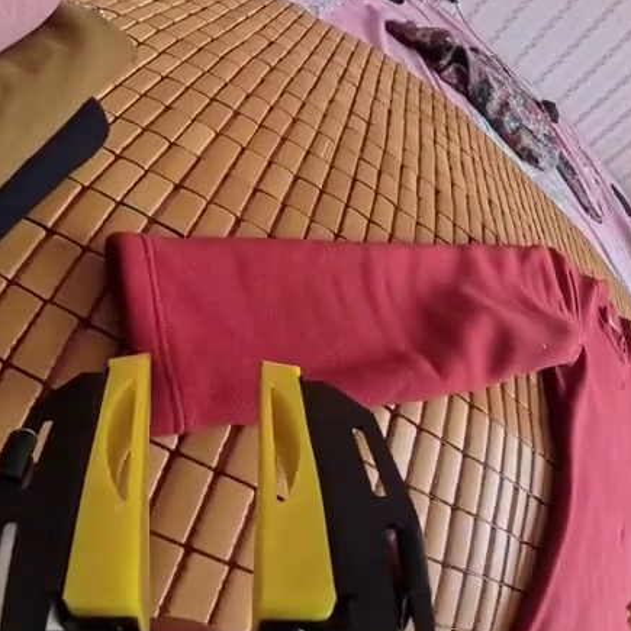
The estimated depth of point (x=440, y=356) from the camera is 31.2 centimetres.
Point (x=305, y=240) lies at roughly 30.4 centimetres from the camera.
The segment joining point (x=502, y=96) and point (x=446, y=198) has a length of 52.0 centimetres.
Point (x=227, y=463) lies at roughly 20.5 centimetres from the camera.
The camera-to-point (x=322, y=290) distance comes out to 28.6 centimetres.
